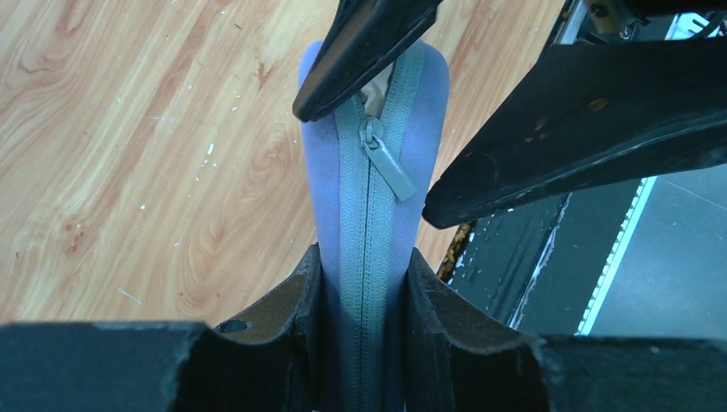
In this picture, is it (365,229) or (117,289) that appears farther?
(117,289)

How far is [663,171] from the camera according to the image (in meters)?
0.09

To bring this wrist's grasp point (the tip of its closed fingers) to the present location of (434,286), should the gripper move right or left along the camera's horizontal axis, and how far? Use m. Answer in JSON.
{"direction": "right", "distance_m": 0.019}

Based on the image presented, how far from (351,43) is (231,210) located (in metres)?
0.24

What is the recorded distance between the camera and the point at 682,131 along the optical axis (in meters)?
0.08

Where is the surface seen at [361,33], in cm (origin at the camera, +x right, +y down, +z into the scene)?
(-0.2, -3.8, 7.9)

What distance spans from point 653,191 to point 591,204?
0.06 metres

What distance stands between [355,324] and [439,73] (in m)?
0.08

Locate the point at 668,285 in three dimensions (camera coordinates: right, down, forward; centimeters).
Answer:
(26.1, 6.6, 32.1)

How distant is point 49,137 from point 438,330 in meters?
0.36

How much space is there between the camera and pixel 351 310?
0.10 meters

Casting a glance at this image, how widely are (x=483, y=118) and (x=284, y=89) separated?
170 millimetres

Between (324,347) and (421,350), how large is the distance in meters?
0.04

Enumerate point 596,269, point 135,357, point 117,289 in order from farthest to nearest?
point 596,269 → point 117,289 → point 135,357

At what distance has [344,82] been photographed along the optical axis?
3.49 inches

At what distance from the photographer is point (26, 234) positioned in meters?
0.29

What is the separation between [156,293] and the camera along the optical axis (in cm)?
29.1

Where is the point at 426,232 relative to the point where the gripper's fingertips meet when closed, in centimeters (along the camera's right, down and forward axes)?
(4.8, 0.1, 16.0)

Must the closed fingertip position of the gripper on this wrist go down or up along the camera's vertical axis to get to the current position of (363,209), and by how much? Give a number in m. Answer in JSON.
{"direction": "up", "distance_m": 0.017}

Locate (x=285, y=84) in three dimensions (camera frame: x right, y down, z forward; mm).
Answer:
(-71, -104, 307)

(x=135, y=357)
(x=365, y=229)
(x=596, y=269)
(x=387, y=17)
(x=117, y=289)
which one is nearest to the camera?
(x=135, y=357)

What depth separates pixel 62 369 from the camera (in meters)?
0.03

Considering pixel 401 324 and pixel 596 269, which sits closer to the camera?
pixel 401 324

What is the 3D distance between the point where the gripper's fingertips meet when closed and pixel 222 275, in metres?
0.19

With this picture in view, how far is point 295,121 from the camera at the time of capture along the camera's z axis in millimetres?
306

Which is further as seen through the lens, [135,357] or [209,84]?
[209,84]

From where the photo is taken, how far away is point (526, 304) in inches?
12.18
